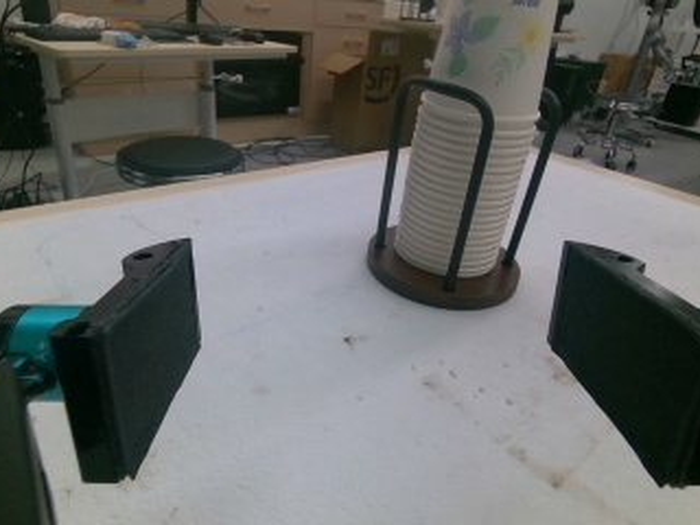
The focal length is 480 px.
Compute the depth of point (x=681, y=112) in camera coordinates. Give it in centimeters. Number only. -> 422.5
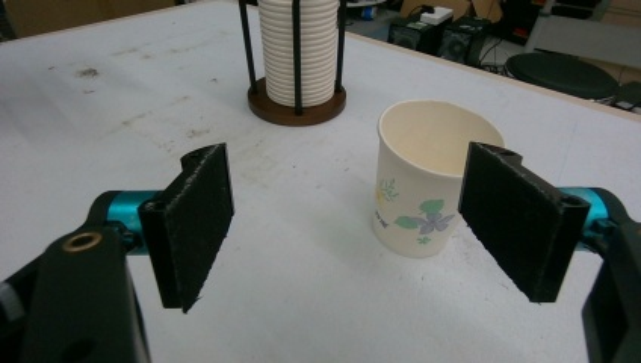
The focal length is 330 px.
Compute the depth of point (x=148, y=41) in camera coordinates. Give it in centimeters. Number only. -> 49.2
